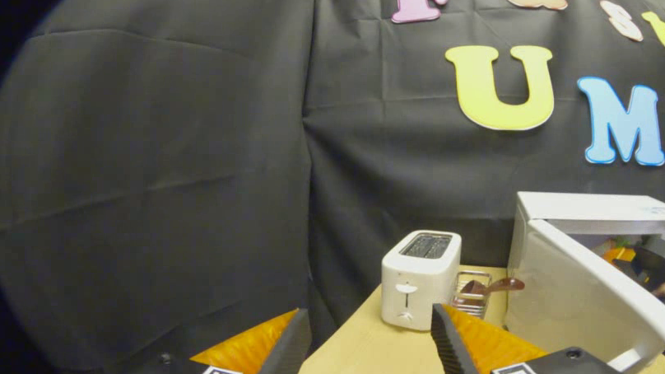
The distance from the camera to the surface at (551, 33) is 49.4 centimetres.
From the surface at (442, 77) to the white toaster at (420, 278) it is 67.1 centimetres.
Comparing the white toaster at (420, 278) with the surface at (569, 72), the object at greater depth is the surface at (569, 72).
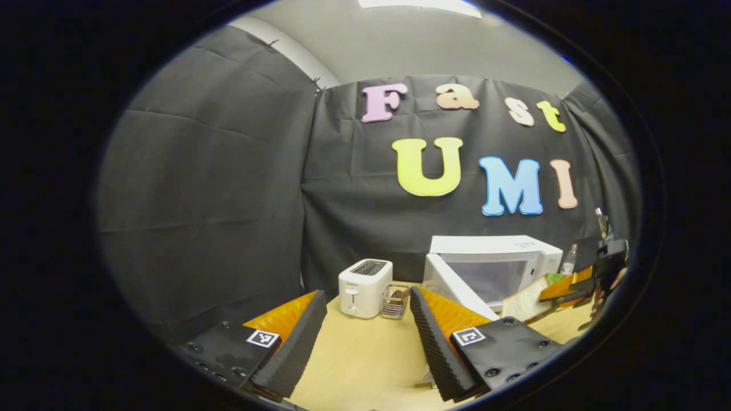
The distance from the camera to the surface at (412, 201) is 83.0 centimetres.
From the white toaster at (364, 279) to the microwave at (502, 254) it is 41.6 centimetres.
Comparing the surface at (256, 211) with the white toaster at (364, 279), the object at greater depth is the surface at (256, 211).
